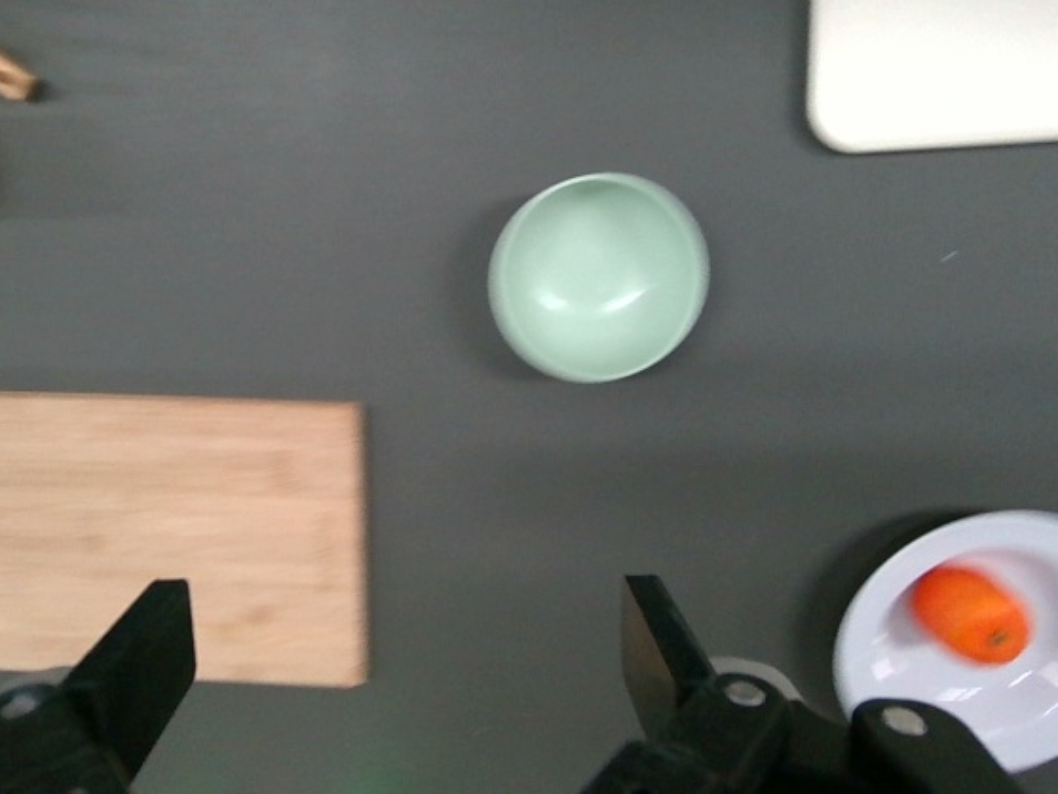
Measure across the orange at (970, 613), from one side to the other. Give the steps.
Actual size ≈ 6.2 cm
Edges: (946, 647), (996, 580)
Size in pixels = √((996 - 946)² + (647 - 580)²) = 84 px
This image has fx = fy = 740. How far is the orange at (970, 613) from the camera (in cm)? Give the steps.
Distance from the camera = focal length · actual size / size in pixels = 740 · 6.2 / 84 = 54.6 cm
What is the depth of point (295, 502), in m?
0.563
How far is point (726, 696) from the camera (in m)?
0.106
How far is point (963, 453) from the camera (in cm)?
54.6
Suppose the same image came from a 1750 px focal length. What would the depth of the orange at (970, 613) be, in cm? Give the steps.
Distance from the camera = focal length · actual size / size in pixels = 1750 · 6.2 / 84 = 129.2 cm
